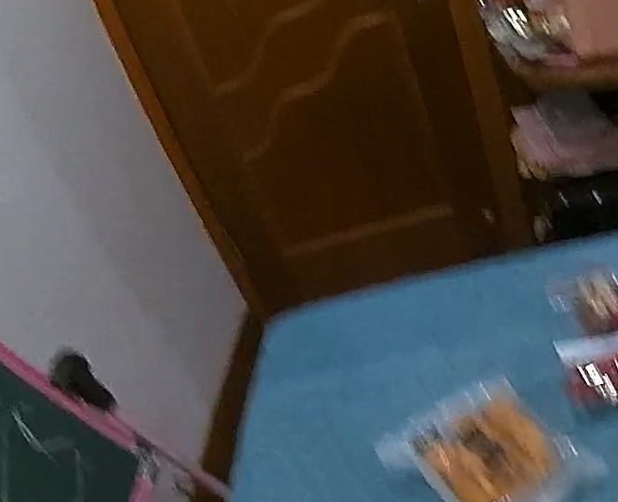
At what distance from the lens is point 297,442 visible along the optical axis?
459 mm

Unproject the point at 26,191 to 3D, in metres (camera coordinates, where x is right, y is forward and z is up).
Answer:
(-0.587, 1.085, 0.155)

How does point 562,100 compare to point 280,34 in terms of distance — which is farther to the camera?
point 280,34

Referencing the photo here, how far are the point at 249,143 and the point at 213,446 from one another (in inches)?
32.73

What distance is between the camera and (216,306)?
1.71m

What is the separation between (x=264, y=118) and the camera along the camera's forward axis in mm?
1578

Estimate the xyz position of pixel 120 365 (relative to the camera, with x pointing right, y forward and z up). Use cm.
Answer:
(-43.1, 122.9, -23.1)

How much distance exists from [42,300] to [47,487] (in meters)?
0.54

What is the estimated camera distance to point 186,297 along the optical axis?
5.135ft

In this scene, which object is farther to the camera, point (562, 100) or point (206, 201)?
point (206, 201)

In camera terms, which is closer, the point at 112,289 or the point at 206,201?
the point at 112,289

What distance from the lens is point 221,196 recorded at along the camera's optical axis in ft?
5.67

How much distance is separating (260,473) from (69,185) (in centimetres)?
98.7

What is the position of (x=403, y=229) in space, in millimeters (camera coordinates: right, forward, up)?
(278, 1706, 67)

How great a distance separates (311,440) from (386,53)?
1.20 meters

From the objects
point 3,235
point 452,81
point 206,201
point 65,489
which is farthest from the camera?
point 206,201

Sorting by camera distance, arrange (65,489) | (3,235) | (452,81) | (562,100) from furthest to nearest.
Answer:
(452,81) → (562,100) → (3,235) → (65,489)

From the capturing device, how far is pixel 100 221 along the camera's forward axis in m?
1.30

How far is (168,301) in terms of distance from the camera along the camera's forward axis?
4.871ft

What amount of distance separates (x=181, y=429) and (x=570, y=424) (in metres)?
1.17

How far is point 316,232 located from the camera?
175.5 centimetres

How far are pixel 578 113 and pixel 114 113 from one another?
44.71 inches

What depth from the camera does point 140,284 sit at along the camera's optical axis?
4.545ft
